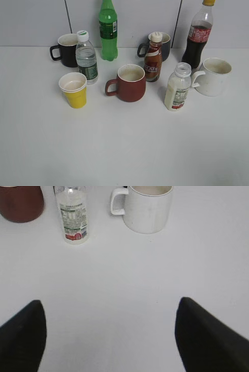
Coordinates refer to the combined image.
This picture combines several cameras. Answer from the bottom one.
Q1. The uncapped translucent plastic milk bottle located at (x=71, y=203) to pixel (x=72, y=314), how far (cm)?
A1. 17 cm

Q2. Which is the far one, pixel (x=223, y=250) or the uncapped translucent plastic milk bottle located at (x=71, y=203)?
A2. pixel (x=223, y=250)

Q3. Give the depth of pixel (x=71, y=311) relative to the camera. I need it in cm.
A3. 38 cm

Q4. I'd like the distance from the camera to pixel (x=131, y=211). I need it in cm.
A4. 46 cm

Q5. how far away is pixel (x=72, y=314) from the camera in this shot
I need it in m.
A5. 0.38 m

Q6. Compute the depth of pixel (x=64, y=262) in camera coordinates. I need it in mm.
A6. 430 mm

